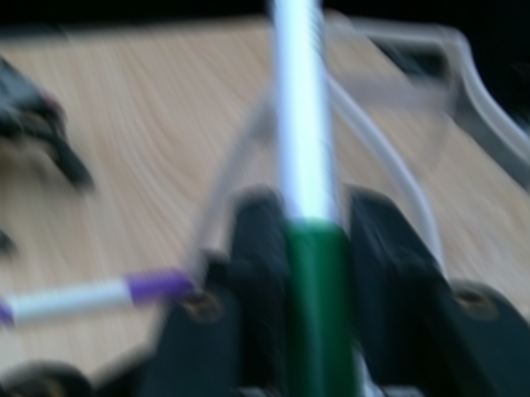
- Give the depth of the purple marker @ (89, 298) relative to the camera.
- 33.6 cm.
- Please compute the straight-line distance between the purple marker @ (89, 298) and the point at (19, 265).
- 7.1 cm.
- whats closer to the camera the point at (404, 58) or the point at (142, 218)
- The point at (142, 218).
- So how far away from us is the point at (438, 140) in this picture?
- 35.9 cm.
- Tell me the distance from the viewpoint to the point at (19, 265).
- 36.0 cm.
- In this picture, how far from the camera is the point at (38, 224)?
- 38.6 cm.
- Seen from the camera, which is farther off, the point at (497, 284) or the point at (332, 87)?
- The point at (497, 284).
